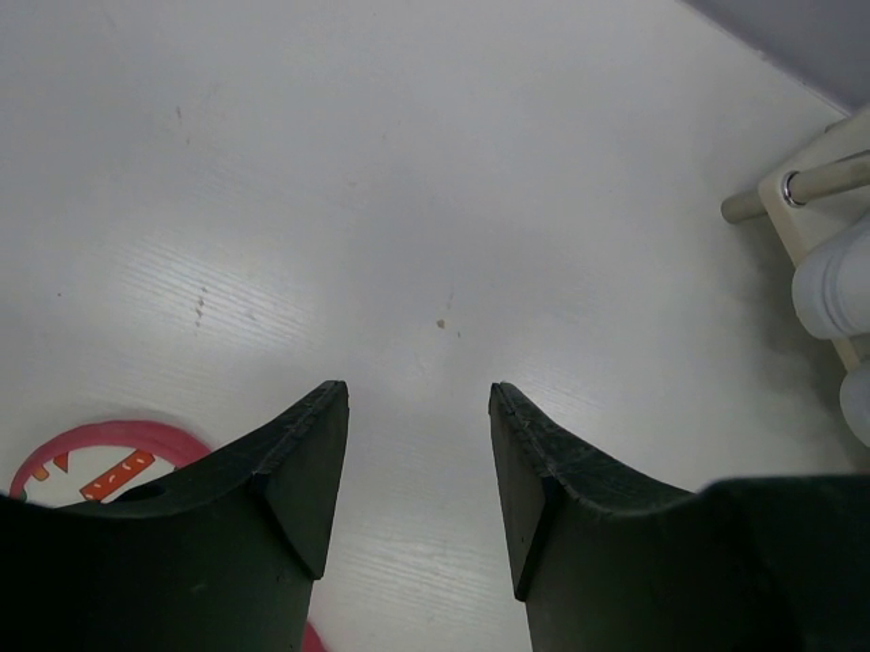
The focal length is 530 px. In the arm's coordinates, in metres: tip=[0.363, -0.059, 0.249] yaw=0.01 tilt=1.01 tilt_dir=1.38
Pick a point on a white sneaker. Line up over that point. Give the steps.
White sneaker: pixel (832, 279)
Spot straight below the gripper: (326, 386)
Gap right in the picture ~ 0.357 m
Gap up in the picture ~ 0.076 m
Picture right, in the arm's axes = (cos(yaw), sin(yaw)) = (cos(0.01), sin(0.01)) = (1.000, 0.010)
Picture up, in the arm's axes = (-sin(yaw), cos(yaw)) = (-0.010, 1.000)
Move = gap right * picture right + gap up * picture up = 0.357 * (1.000, 0.010) + 0.076 * (-0.010, 1.000) = (0.356, 0.080) m
Target = tip + move = (0.363, -0.059) + (0.356, 0.080) = (0.719, 0.021) m
Distance to move = sqrt(0.356**2 + 0.080**2) = 0.365 m
Lined up before moving (within 0.02 m)? 0.365 >= 0.02, so no
